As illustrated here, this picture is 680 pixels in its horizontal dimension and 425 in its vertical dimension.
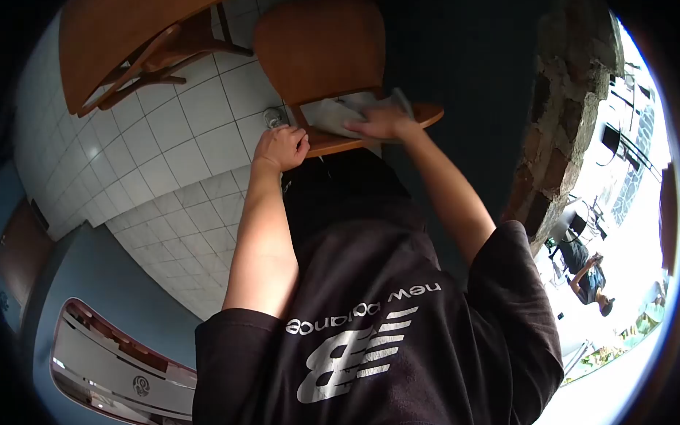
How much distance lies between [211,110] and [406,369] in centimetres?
132.8

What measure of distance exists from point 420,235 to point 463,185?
191 mm

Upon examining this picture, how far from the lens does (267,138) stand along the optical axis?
1.404 feet

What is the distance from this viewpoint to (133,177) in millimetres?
1107

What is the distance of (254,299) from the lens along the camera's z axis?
0.683 ft

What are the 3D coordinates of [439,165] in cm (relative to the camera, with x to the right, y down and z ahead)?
(16.8, -8.0, 34.7)

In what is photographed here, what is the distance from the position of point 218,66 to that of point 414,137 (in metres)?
1.07

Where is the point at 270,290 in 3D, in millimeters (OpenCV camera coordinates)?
(-74, 82, 220)

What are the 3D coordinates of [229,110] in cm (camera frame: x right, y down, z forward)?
(-59.2, -55.4, 101.7)

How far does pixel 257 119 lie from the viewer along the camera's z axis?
1.08 metres

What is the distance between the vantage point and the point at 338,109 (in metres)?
0.47

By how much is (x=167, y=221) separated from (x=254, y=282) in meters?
2.04

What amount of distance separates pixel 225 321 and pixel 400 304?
184mm

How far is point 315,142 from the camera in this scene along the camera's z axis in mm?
493

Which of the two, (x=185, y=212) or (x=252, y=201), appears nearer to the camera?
(x=252, y=201)

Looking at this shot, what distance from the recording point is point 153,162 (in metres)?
1.07

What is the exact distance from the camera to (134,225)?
154.3cm

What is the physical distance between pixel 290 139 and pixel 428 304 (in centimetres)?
37.6

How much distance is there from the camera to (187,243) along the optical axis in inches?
71.82
